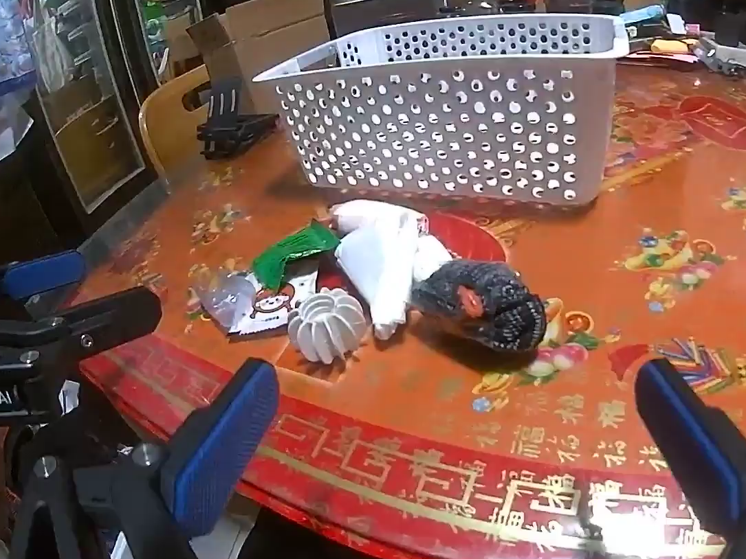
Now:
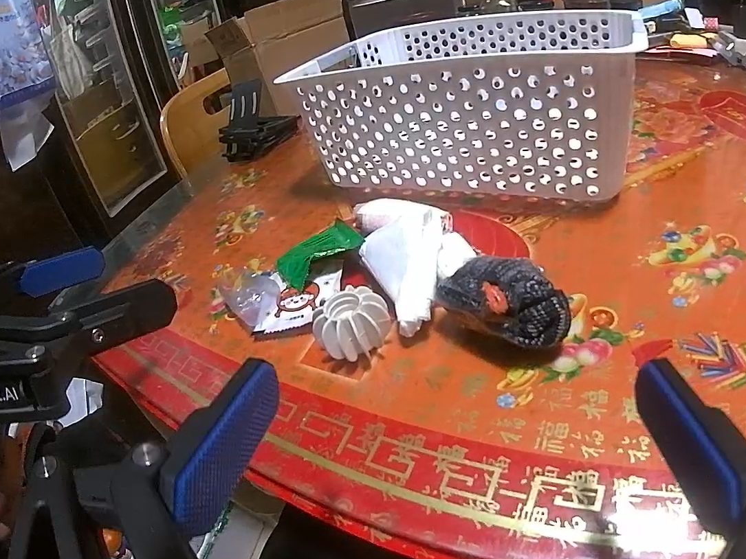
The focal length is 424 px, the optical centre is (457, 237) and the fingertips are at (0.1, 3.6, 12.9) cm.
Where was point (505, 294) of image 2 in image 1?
[481, 298]
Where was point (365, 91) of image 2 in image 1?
[344, 91]
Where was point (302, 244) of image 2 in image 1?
[278, 244]
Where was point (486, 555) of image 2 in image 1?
out of view
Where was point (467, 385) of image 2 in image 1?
[443, 389]
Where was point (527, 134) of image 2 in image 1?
[504, 137]
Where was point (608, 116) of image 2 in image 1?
[586, 120]
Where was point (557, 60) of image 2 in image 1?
[537, 64]
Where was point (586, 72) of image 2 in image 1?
[565, 76]
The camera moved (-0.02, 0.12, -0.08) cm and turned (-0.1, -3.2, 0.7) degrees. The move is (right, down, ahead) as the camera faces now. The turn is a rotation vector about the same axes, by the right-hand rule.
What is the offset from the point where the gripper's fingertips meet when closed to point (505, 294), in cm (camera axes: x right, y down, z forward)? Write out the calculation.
Same point in image 1: (481, 298)
Lens distortion: small
With the camera's turn undone = (481, 298) rotated by (0.1, 3.2, -0.7) degrees = (506, 297)
Parallax in y = 297 - 294 = 3 px, too small to triangulate
Depth by eye ~ 20.1 cm
Right of the camera = (x - centre x) * depth / focal length = (505 - 457) * 20.1 / 424 = 2.3 cm
Down from the camera = (y - centre y) * depth / focal length = (294 - 237) * 20.1 / 424 = 2.7 cm
From the fingertips = (right, down, depth) - fingertips = (2.3, 2.7, 20.1) - (0.1, 3.6, 12.9) = (2.2, -0.9, 7.2) cm
Would the fingertips close on that exact spot? no
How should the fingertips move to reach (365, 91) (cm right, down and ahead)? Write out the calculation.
Same point in image 1: (344, 91)
Lens distortion: small
With the camera's turn undone = (344, 91) rotated by (0.1, 3.2, -0.7) degrees = (367, 93)
Parallax in x = 367 - 365 = 2 px, too small to triangulate
Depth by eye ~ 30.2 cm
Right of the camera ~ -7.0 cm
Down from the camera ~ -11.0 cm
From the fingertips = (right, down, depth) - fingertips = (-7.0, -11.0, 30.2) - (0.1, 3.6, 12.9) = (-7.1, -14.6, 17.3) cm
Would the fingertips close on that exact spot? no
